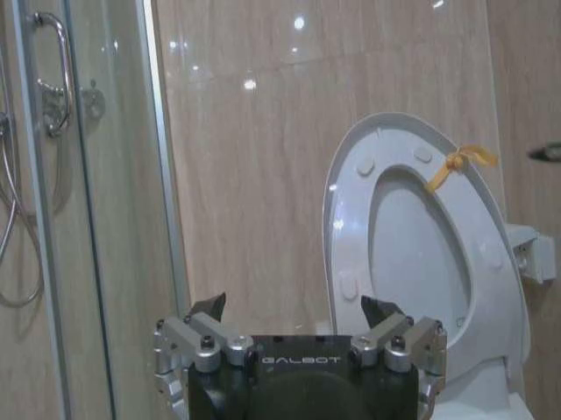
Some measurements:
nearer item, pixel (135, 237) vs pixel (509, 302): pixel (509, 302)
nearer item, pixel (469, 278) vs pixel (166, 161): pixel (469, 278)
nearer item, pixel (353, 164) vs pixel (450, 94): pixel (353, 164)
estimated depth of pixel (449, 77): 93.2 centimetres
